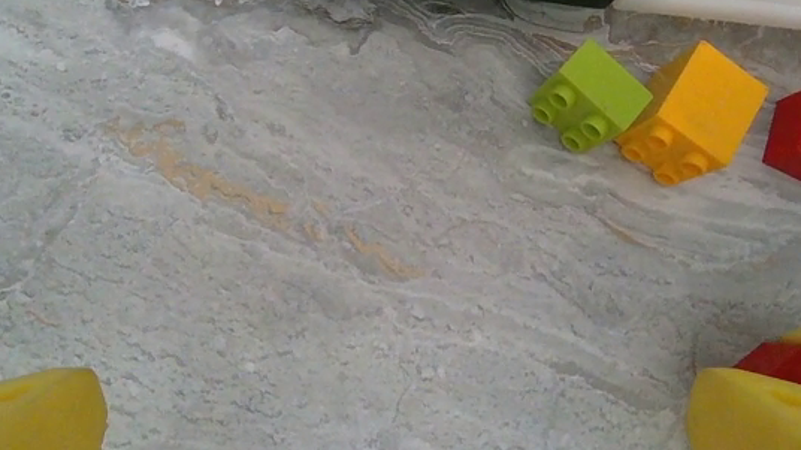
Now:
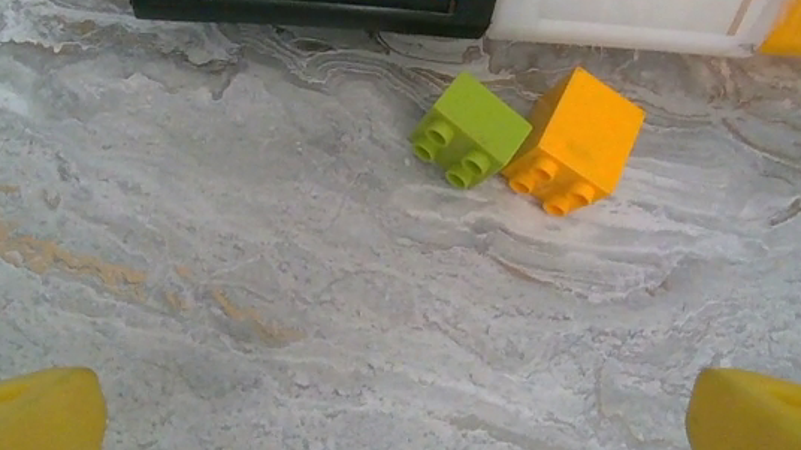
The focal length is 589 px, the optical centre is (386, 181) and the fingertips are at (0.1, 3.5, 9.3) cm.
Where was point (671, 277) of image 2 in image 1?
[777, 254]
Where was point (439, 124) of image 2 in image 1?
[562, 88]
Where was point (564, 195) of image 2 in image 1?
[676, 164]
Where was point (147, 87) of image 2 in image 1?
[293, 40]
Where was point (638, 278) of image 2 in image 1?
[743, 252]
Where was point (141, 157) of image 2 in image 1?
[286, 103]
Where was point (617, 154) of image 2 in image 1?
[736, 129]
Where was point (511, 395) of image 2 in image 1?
[609, 348]
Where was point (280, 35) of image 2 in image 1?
out of view
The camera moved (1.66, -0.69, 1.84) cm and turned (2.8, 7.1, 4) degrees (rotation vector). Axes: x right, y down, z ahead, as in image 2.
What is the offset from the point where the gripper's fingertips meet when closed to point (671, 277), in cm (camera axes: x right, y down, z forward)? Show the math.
Match in image 1: (777, 254)
Lens distortion: small
Without the rotation = (777, 254) rotated by (-2.8, -7.1, -4) degrees = (686, 254)
Disparity in y = 254 − 277 = -23 px
Pixels from centre = 254 − 181 = 73 px
Depth = (focal length × move down − pixels from centre × move ahead) / disparity = (589 × (-0.69) − 73 × 1.84) / (-23) = (-406.41 − 134.32) / (-23) = -540.73 / (-23) = 23.5 cm
Right of the camera = (x − centre x) × depth / focal length = (671 − 386) × 23.5 / 589 = 11.4 cm
Down from the camera = (y − centre y) × depth / focal length = (277 − 181) × 23.5 / 589 = 3.8 cm
From the fingertips = (right, down, depth) − fingertips = (11.4, 3.8, 23.5) − (0.1, 3.5, 9.3) = (11.3, 0.3, 14.2) cm
Between the fingers? no
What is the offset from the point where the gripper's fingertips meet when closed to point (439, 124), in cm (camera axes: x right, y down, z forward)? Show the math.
Match in image 1: (562, 88)
Lens distortion: small
Without the rotation = (562, 88) rotated by (-2.8, -7.1, -4) degrees = (478, 110)
Disparity in x = 478 − 439 = 39 px
Pixels from centre = 478 − 386 = 92 px
Depth = (focal length × move right − pixels from centre × move ahead) / disparity = (589 × 1.66 − 92 × 1.84) / 39 = (977.74 − 169.28) / 39 = 808.46 / 39 = 20.7 cm
Right of the camera = (x − centre x) × depth / focal length = (439 − 386) × 20.7 / 589 = 1.9 cm
Down from the camera = (y − centre y) × depth / focal length = (124 − 181) × 20.7 / 589 = -2.0 cm
From the fingertips = (right, down, depth) − fingertips = (1.9, -2.0, 20.7) − (0.1, 3.5, 9.3) = (1.8, -5.5, 11.4) cm
Between the fingers? no
